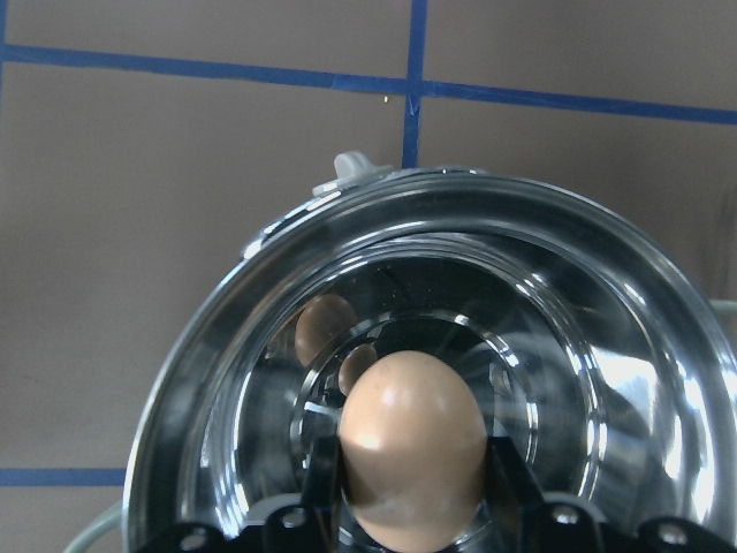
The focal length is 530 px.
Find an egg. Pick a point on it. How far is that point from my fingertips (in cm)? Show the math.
Where the fingertips would meet: at (412, 469), depth ≈ 16.0 cm
Egg: at (410, 431), depth ≈ 13.8 cm
Ahead = object depth − fingertip depth = 13.8 − 16.0 = -2.2 cm
Right of the fingertips ≈ -0.2 cm
Down from the fingertips ≈ -1.8 cm
Distance = √(ahead² + right² + down²) = √((-2.2)² + (-0.2)² + (-1.8)²) = 2.8 cm
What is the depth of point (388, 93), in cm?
34.4
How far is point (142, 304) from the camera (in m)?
0.32
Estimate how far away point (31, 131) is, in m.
0.32
